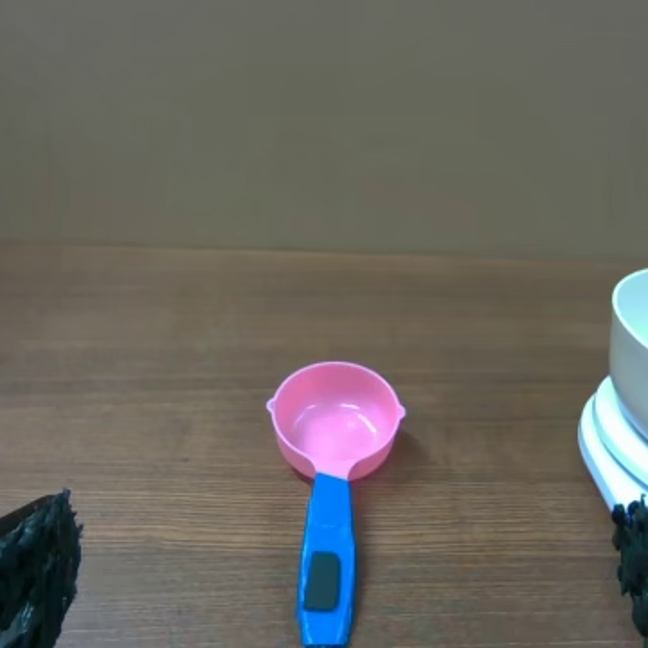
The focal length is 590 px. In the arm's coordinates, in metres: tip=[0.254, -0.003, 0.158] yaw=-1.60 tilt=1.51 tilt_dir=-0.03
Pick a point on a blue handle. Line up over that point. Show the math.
Blue handle: at (328, 542)
Going straight down, the gripper lands: below the image
Gap right in the image ≈ -0.010 m
Gap up in the image ≈ 0.122 m
Image right, in the arm's axes = (cos(yaw), sin(yaw)) = (cos(-1.60), sin(-1.60)) = (-0.029, -1.000)
Image up, in the arm's axes = (-sin(yaw), cos(yaw)) = (1.000, -0.029)
Move = gap right · image right + gap up · image up = -0.010 · (-0.029, -1.000) + 0.122 · (1.000, -0.029) = (0.122, 0.006) m
Target = tip + move = (0.254, -0.003) + (0.122, 0.006) = (0.376, 0.003) m
Distance to move = √(0.122² + 0.006²) = 0.122 m
Lined up before moving (within 0.02 m)? 0.122 ≥ 0.02, so no
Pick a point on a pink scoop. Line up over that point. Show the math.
Pink scoop: at (335, 407)
Going straight down, the gripper lands: below the image
Gap right in the image ≈ -0.012 m
Gap up in the image ≈ 0.229 m
Image right, in the arm's axes = (cos(yaw), sin(yaw)) = (cos(-1.60), sin(-1.60)) = (-0.029, -1.000)
Image up, in the arm's axes = (-sin(yaw), cos(yaw)) = (1.000, -0.029)
Move = gap right · image right + gap up · image up = -0.012 · (-0.029, -1.000) + 0.229 · (1.000, -0.029) = (0.229, 0.005) m
Target = tip + move = (0.254, -0.003) + (0.229, 0.005) = (0.483, 0.002) m
Distance to move = √(0.229² + 0.005²) = 0.229 m
Lined up before moving (within 0.02 m)? 0.229 ≥ 0.02, so no
